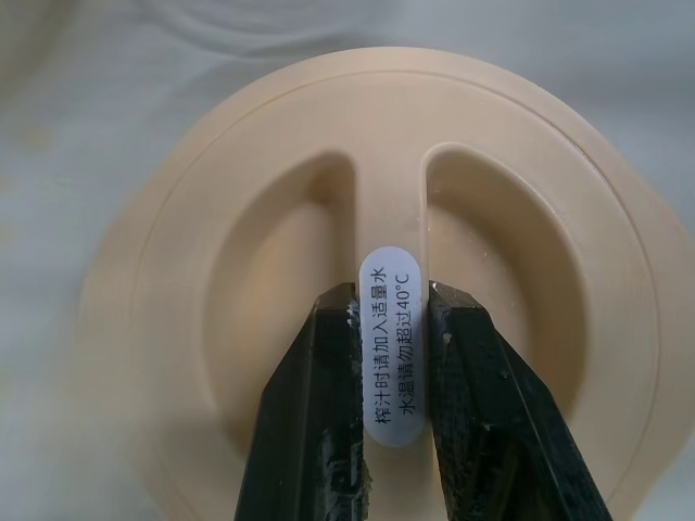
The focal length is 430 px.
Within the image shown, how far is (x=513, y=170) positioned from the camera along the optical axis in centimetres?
10.0

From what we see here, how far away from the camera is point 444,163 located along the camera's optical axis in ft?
0.34

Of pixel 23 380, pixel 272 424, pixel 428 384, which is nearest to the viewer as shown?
pixel 272 424

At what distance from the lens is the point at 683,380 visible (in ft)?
0.30

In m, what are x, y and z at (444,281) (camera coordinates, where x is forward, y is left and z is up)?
(0.109, -0.026, -0.006)

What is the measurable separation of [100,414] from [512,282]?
0.10 metres

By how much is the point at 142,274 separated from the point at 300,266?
3.7 centimetres

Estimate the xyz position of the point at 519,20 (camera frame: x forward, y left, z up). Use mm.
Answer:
(122, -51, 70)

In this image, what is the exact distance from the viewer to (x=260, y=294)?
0.355 feet

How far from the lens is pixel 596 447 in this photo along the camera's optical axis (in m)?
0.09

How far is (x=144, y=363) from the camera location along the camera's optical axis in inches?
3.68

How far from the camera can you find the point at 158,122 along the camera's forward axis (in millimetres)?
121

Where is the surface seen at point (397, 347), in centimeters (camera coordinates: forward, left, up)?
(8.7, -1.1, -1.8)

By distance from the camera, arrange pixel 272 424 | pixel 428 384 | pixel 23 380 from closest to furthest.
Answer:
pixel 272 424 < pixel 428 384 < pixel 23 380

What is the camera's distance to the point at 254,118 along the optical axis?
0.10m

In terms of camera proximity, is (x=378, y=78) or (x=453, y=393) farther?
(x=378, y=78)

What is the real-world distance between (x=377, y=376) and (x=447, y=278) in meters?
0.04

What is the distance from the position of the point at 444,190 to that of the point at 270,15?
73 mm

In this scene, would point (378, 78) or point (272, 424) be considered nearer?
point (272, 424)

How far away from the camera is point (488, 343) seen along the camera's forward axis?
0.07 meters

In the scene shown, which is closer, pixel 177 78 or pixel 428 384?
pixel 428 384

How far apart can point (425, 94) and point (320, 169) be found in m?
0.03

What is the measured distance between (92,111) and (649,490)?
0.556 ft
